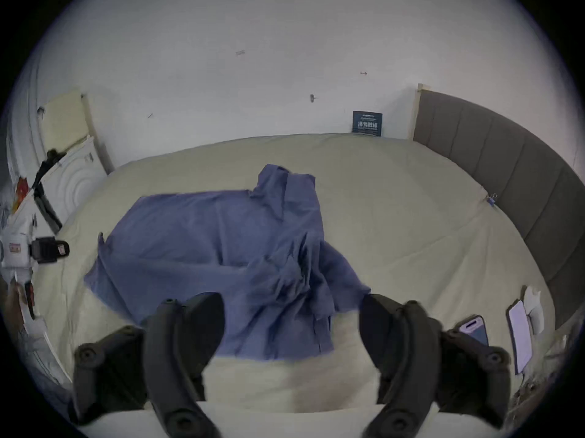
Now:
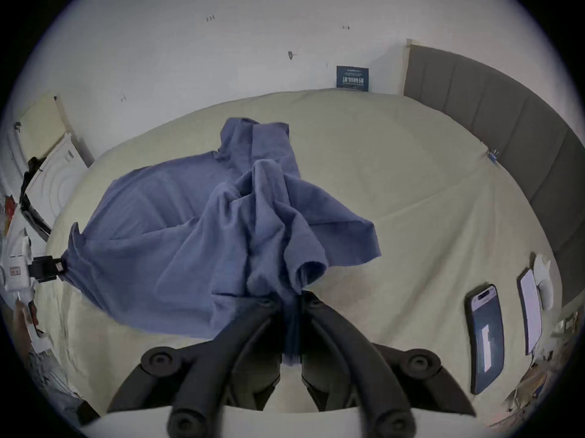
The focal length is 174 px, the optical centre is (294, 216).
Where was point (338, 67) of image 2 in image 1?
[355, 112]
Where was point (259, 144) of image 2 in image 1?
[292, 192]
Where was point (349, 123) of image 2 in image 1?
[365, 173]
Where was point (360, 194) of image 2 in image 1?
[372, 241]
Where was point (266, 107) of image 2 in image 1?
[290, 149]
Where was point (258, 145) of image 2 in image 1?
[291, 192]
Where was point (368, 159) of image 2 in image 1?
[380, 210]
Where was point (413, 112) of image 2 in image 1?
[421, 159]
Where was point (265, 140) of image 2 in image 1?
[298, 192]
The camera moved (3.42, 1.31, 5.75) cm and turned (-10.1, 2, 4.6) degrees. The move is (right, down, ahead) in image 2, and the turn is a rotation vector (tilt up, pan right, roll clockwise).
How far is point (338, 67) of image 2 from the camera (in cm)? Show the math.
Match in image 1: (355, 112)
Lens distortion: too large to triangulate
Depth by eye ≈ 62.5 cm
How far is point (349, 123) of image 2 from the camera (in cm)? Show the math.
Match in image 1: (365, 173)
Lens distortion: too large to triangulate
Depth by eye ≈ 37.2 cm
